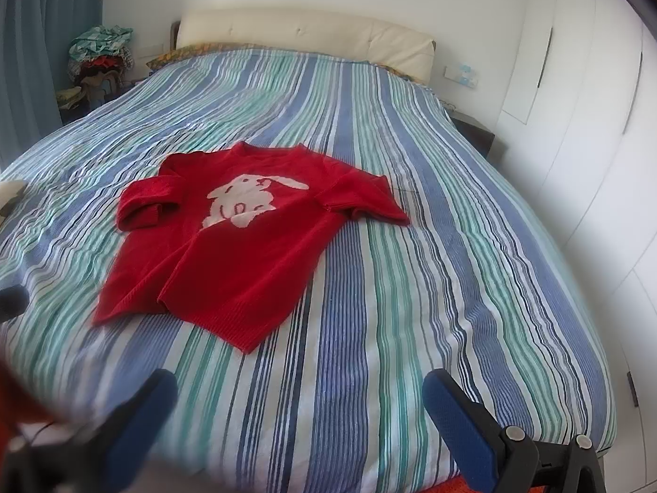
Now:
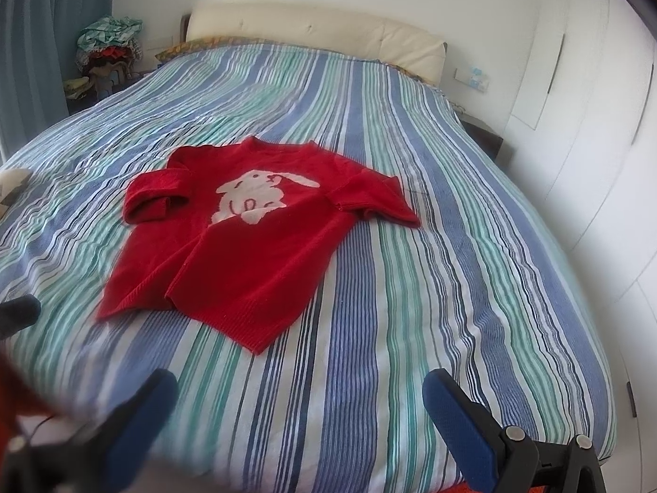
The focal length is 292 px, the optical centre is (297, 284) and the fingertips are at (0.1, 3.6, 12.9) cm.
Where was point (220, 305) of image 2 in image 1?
[211, 307]
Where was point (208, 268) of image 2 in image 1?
[199, 272]
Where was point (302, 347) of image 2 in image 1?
[292, 345]
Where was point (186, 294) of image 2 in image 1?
[178, 297]
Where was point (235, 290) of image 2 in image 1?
[226, 292]
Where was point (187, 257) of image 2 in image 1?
[179, 261]
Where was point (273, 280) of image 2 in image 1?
[263, 281]
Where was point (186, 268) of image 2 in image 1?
[178, 272]
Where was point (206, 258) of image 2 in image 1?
[197, 262]
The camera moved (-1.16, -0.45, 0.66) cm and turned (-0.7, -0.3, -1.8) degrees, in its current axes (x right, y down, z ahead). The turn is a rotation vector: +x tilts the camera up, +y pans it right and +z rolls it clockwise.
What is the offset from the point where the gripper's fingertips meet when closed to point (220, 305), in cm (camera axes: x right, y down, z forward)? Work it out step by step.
Match in image 1: (211, 307)
Lens distortion: small
With the camera's turn undone = (211, 307) rotated by (0.7, 0.3, 1.8) degrees = (212, 301)
Shift in x = 212 - 220 = -8 px, too small to triangulate
Depth by eye ≈ 32.3 cm
Right of the camera ≈ -8.7 cm
Down from the camera ≈ 2.4 cm
From the fingertips = (right, down, depth) - fingertips = (-8.7, 2.4, 32.3) - (0.1, 3.6, 12.9) = (-8.8, -1.2, 19.4) cm
Between the fingers? no
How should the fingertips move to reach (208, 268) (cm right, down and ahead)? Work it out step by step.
Match in image 1: (199, 272)
Lens distortion: small
With the camera's turn undone = (199, 272) rotated by (0.7, 0.3, 1.8) degrees = (201, 265)
Shift in x = 201 - 208 = -7 px, too small to triangulate
Depth by eye ≈ 34.7 cm
Right of the camera ≈ -10.9 cm
Down from the camera ≈ -2.0 cm
From the fingertips = (right, down, depth) - fingertips = (-10.9, -2.0, 34.7) - (0.1, 3.6, 12.9) = (-11.0, -5.6, 21.8) cm
Between the fingers? no
